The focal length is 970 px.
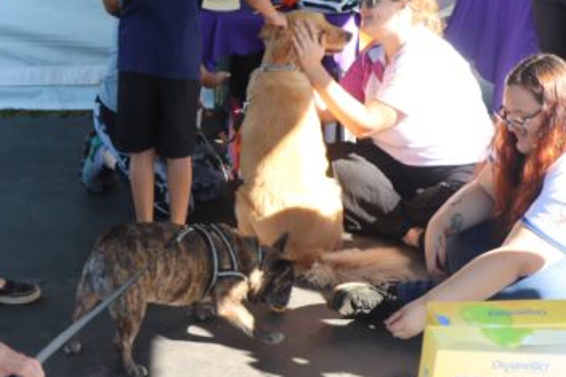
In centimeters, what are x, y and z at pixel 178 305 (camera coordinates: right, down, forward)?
(-39, 44, 363)

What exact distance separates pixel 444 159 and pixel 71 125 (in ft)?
8.66

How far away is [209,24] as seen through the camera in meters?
4.76

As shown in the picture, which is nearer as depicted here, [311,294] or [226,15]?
[311,294]

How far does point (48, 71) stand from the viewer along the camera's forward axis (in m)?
6.13

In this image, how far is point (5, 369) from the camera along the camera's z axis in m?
2.01

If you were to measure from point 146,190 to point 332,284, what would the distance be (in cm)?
90

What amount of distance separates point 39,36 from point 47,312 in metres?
2.89

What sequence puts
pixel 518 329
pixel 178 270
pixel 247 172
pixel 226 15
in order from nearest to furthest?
pixel 518 329
pixel 178 270
pixel 247 172
pixel 226 15

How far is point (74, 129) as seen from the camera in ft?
19.3

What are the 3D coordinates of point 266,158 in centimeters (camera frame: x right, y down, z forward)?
(-6, -12, 377)

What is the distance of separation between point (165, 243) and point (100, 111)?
152 cm

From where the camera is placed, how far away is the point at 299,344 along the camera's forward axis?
11.7ft

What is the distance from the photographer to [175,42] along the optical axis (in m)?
3.86

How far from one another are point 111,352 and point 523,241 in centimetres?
149

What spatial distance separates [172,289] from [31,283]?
895mm

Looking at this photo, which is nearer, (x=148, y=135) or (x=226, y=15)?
(x=148, y=135)

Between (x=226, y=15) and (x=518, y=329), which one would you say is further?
(x=226, y=15)

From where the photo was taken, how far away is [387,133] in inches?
166

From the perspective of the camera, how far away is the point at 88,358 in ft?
10.9

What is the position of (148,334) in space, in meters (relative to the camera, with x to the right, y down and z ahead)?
(-0.50, 0.54, 3.57)

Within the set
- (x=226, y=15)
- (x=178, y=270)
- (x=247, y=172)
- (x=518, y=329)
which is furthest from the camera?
(x=226, y=15)

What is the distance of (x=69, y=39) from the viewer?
6090 mm
